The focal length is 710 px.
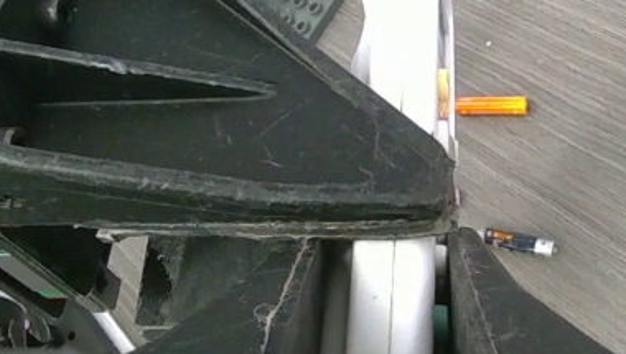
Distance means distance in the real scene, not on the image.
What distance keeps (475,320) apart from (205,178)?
4.9 cm

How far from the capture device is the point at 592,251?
34.8cm

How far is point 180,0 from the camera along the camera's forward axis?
14.1cm

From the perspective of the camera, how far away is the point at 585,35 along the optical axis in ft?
1.28

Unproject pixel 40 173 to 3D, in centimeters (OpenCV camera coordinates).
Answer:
(-4.1, -0.1, 11.4)

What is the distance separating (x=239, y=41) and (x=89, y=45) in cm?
2.8

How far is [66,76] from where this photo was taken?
12.7 cm

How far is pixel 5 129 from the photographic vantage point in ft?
0.41

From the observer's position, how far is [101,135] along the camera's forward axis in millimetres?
128

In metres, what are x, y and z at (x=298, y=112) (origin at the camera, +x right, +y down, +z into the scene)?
(-0.002, -0.011, 0.124)

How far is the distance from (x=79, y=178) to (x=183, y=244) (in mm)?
72

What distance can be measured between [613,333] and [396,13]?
0.24m

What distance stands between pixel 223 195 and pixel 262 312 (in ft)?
0.08

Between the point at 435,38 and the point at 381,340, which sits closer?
the point at 381,340

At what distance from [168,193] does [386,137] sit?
0.04 metres

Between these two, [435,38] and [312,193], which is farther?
[435,38]

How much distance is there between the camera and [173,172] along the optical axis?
0.12m

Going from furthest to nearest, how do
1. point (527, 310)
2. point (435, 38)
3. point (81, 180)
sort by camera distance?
point (435, 38)
point (81, 180)
point (527, 310)

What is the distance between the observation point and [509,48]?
41.4 cm

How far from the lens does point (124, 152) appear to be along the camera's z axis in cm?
12.6

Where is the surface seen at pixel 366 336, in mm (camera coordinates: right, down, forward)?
(9, 25, 114)

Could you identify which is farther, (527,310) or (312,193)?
(312,193)

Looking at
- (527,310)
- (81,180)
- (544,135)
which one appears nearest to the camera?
(527,310)
